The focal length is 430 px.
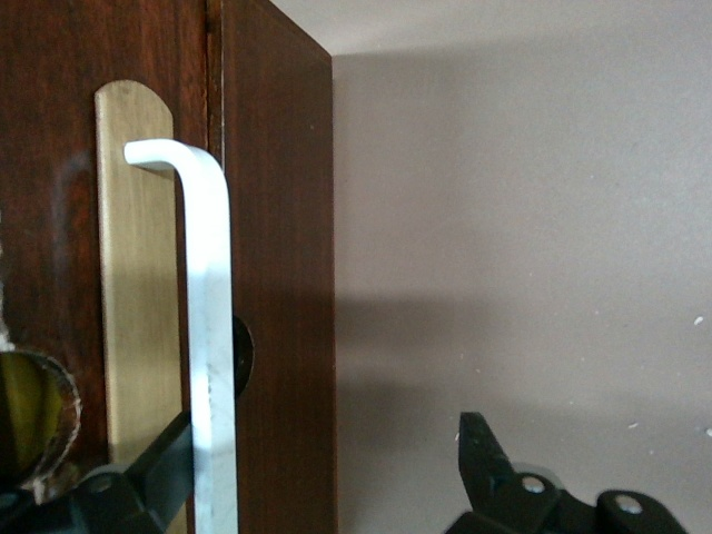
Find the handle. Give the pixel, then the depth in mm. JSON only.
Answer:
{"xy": [213, 333], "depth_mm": 129}

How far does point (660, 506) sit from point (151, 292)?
0.16 meters

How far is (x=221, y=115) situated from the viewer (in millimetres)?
179

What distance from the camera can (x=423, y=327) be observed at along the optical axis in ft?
0.86

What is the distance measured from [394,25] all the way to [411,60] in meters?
0.03

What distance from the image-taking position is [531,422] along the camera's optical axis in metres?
0.24

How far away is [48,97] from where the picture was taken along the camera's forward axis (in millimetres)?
124

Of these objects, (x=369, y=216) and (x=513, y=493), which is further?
(x=369, y=216)

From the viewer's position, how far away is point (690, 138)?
203mm

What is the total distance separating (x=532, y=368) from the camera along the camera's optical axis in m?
0.24

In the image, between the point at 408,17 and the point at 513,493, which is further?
the point at 408,17

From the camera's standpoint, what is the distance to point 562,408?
0.761 ft

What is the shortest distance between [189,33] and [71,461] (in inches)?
6.20

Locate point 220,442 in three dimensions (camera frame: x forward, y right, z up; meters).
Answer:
(0.134, -0.043, -0.053)

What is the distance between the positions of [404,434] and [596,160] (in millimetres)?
192

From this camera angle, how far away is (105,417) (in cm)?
13.8

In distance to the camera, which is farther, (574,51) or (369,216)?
(369,216)

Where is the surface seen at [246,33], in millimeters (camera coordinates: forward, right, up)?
(192, -51, 107)
